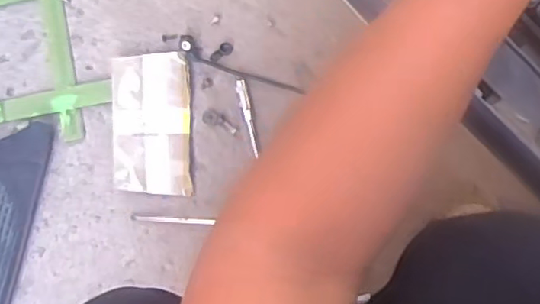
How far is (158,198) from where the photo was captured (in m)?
0.734

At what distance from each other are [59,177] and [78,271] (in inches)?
4.86

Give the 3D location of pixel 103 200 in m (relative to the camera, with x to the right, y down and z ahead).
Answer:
(-0.218, 0.062, 0.758)

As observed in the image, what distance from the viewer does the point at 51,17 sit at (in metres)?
0.732

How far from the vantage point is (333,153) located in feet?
0.902

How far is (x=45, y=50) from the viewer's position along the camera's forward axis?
74.3 centimetres

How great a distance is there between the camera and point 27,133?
2.459 feet

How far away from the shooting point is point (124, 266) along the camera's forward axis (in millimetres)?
748

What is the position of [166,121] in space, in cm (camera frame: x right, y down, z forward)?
(-13.0, -4.0, 71.9)

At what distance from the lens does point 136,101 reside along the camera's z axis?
70.9 cm

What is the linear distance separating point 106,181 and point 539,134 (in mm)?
543

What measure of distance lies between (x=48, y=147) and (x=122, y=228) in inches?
5.57

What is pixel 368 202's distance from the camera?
0.917ft

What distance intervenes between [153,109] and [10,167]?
20.6 centimetres

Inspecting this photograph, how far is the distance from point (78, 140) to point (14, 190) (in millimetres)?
105

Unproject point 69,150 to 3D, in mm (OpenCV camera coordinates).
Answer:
(-261, -3, 747)

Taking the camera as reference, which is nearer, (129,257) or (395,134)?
(395,134)

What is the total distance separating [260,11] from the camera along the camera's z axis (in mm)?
710

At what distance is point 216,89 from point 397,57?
456 millimetres
